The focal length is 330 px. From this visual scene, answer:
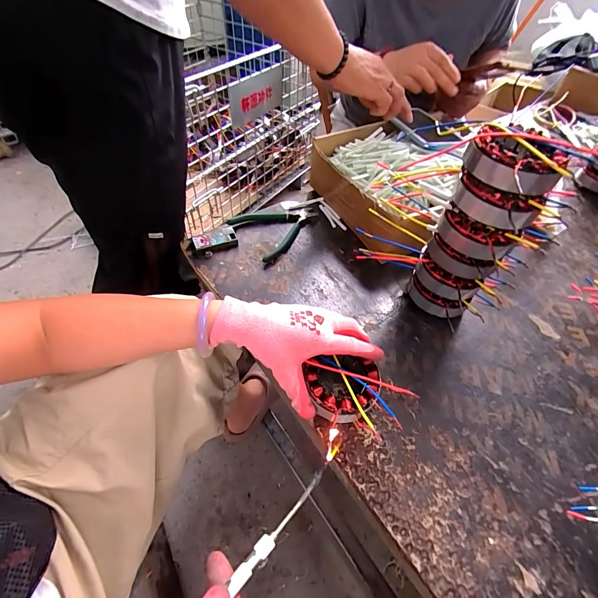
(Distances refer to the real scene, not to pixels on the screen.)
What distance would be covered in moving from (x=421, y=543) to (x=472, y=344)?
0.249 m

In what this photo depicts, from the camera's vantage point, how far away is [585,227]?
0.623 meters

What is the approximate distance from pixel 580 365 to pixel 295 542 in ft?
2.231

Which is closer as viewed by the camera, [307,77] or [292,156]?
[307,77]

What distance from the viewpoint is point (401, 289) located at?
1.632ft

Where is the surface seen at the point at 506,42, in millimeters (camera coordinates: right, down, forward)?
(481, -594, 764)

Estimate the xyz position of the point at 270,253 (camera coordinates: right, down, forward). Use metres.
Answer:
(-0.044, -0.071, 0.512)

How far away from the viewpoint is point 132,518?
1.291 ft

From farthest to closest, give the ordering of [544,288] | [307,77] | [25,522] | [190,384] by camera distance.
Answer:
[307,77]
[544,288]
[190,384]
[25,522]

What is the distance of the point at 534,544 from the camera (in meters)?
0.312

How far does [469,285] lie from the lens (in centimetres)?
41.5

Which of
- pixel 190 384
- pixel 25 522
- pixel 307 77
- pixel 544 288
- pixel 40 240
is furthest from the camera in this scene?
pixel 40 240

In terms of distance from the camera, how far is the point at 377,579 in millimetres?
593

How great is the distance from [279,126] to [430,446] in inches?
48.56

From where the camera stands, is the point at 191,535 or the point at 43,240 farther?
the point at 43,240

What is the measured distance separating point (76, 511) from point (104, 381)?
0.146m

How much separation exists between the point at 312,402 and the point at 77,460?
256 mm

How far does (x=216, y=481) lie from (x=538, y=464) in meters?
0.709

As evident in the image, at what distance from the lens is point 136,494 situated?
14.93 inches

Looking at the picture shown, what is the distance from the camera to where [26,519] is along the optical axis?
0.307 meters

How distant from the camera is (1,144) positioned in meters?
1.588

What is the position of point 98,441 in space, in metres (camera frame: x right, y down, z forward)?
(-0.214, 0.152, 0.352)

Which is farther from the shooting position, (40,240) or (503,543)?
(40,240)
